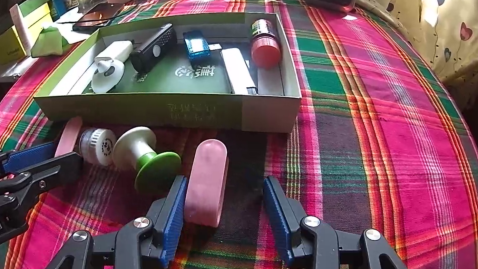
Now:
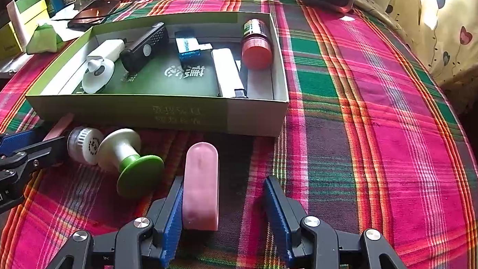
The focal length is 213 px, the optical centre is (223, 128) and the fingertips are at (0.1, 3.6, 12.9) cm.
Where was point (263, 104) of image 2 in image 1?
[276, 100]
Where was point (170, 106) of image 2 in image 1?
[185, 103]
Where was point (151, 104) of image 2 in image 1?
[164, 102]
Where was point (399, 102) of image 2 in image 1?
[404, 98]
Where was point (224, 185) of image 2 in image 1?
[239, 181]
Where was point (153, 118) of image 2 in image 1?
[167, 116]
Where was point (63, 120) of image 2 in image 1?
[73, 121]
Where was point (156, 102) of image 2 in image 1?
[170, 100]
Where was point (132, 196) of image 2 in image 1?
[148, 193]
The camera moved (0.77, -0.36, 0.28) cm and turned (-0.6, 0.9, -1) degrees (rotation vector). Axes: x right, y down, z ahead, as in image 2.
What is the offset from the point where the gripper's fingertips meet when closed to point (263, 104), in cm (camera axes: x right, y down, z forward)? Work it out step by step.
Match in image 1: (276, 100)
Lens distortion: too large to triangulate
Depth ≈ 12.5 cm
Right of the camera = (x − centre x) × depth ÷ focal length = (263 − 223) × 12.5 ÷ 213 = 2.3 cm
Down from the camera = (y − centre y) × depth ÷ focal length = (104 − 128) × 12.5 ÷ 213 = -1.4 cm
Offset = (right, down, depth) − fingertips = (2.3, -1.4, 12.5) − (0.1, 3.6, 12.9) = (2.2, -5.0, -0.4) cm
Between the fingers? no
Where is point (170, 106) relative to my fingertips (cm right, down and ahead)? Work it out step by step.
Match in image 1: (185, 103)
Lens distortion: too large to triangulate
Depth ≈ 13.4 cm
Right of the camera = (x − centre x) × depth ÷ focal length = (170 − 223) × 13.4 ÷ 213 = -3.3 cm
Down from the camera = (y − centre y) × depth ÷ focal length = (106 − 128) × 13.4 ÷ 213 = -1.4 cm
Offset = (right, down, depth) − fingertips = (-3.3, -1.4, 13.4) − (0.1, 3.6, 12.9) = (-3.4, -5.0, 0.5) cm
Between the fingers? no
